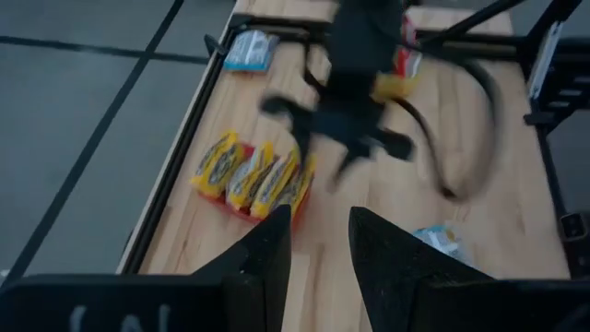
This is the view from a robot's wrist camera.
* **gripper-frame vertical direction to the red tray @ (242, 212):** down
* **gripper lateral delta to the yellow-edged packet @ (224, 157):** left by 131 mm
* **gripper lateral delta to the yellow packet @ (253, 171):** left by 83 mm
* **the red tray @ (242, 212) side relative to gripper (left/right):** left
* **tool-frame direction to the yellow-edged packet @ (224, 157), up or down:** down
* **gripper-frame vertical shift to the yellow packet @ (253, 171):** down by 114 mm
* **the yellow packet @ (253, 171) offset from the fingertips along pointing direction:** 358 mm
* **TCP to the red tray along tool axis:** 355 mm
